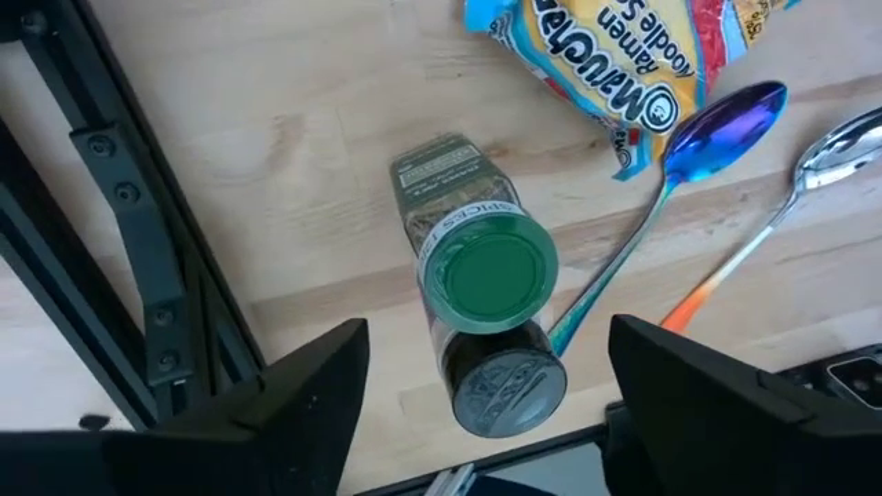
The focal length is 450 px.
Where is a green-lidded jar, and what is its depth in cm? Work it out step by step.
Pixel: (483, 245)
Edge pixels: (417, 260), (523, 209)
Size in pixels = sqrt((523 - 417)**2 + (260 - 209)**2) = 118 px
True size ~ 3.7 cm
Depth = focal length * true size / size in pixels = 450 * 3.7 / 118 = 14.1 cm
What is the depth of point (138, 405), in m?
0.237
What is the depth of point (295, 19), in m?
0.194
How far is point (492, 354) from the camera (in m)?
0.155
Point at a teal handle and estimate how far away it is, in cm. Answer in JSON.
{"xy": [561, 332], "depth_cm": 29.6}
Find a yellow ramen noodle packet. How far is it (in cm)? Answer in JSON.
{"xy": [629, 55], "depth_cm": 17.8}
